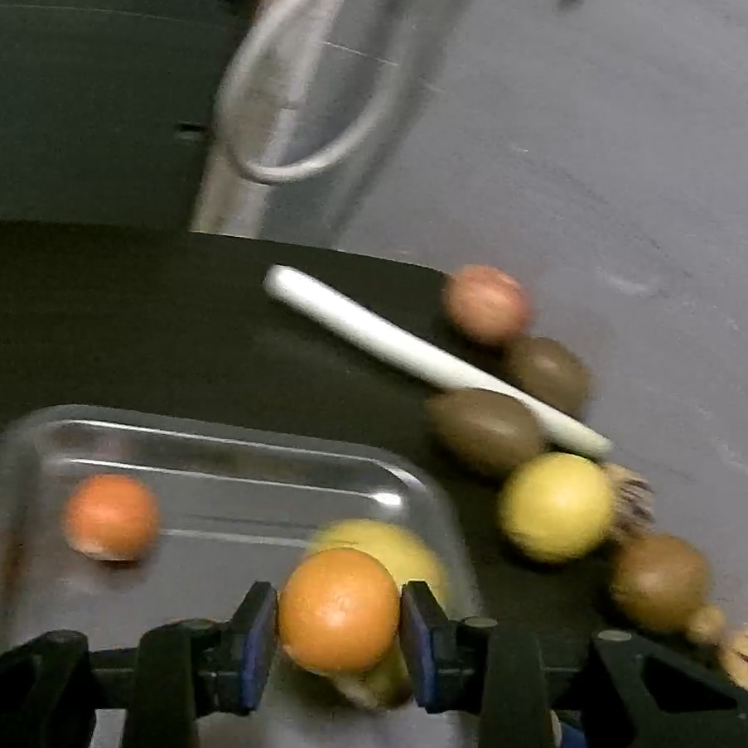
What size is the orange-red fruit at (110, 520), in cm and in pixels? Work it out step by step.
True size ~ 3.4 cm
Opposite edges: (106, 565), (115, 474)
Size in pixels = sqrt((115 - 106)**2 + (565 - 474)**2) = 91 px
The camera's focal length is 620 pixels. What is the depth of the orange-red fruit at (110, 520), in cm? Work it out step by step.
Depth = focal length * true size / size in pixels = 620 * 3.4 / 91 = 23.2 cm
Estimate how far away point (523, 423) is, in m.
0.326
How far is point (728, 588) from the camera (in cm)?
32.0
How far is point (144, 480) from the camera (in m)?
0.260
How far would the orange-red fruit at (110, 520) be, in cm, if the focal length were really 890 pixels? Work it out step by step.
Depth = focal length * true size / size in pixels = 890 * 3.4 / 91 = 33.3 cm
